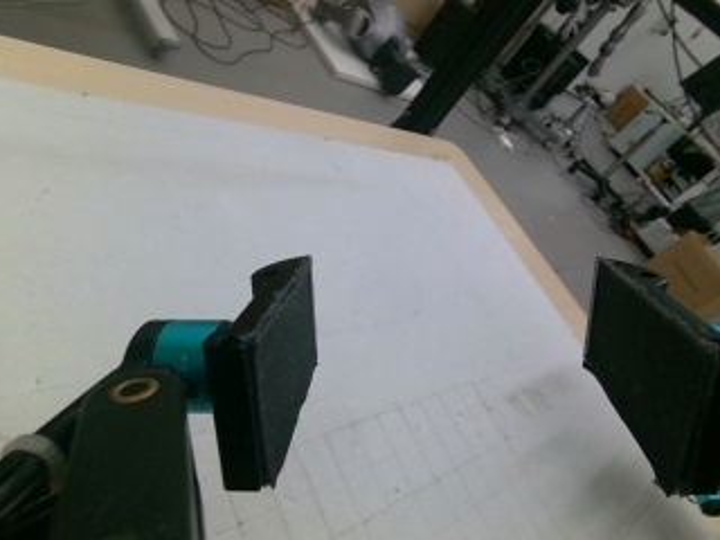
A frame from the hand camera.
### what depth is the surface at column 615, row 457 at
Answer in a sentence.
It's 15.5 inches away.

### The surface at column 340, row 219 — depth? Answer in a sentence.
That's 15.7 inches.

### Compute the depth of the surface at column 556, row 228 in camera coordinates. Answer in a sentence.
It's 101.5 inches away.

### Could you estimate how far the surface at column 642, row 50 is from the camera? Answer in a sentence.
It's roughly 148.6 inches from the lens.

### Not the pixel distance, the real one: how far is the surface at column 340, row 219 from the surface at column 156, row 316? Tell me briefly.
roughly 7.0 inches

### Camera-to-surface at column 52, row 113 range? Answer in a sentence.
The depth is 12.3 inches.

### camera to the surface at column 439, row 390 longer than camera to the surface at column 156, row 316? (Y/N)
Y

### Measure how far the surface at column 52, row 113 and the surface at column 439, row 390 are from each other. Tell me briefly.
11.8 inches

